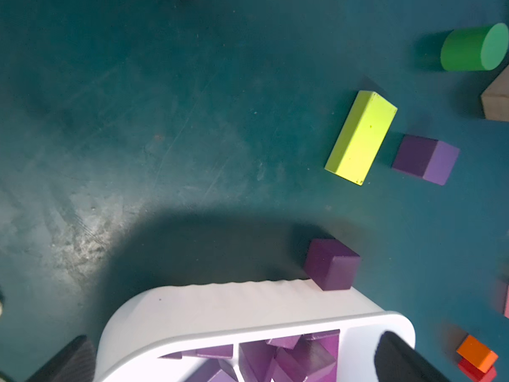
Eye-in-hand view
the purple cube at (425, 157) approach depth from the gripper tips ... 14.1 centimetres
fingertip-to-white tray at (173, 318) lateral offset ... 3.4 centimetres to the left
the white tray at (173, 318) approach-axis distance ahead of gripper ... 4.8 centimetres
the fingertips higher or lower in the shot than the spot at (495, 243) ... lower
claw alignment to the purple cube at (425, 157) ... 15.0 centimetres to the right, 0.3 centimetres up
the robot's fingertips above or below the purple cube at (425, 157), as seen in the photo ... below
